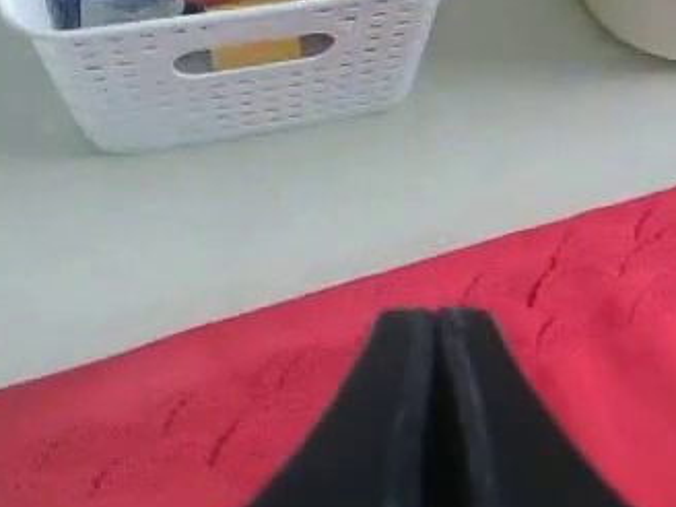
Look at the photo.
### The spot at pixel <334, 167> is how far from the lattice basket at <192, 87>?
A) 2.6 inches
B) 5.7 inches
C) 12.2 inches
A

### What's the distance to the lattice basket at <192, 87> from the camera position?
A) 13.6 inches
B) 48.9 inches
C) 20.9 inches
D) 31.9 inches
A

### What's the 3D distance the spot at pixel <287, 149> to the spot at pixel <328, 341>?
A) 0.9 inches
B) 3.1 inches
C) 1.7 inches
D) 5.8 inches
B

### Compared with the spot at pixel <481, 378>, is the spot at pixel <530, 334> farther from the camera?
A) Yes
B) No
A

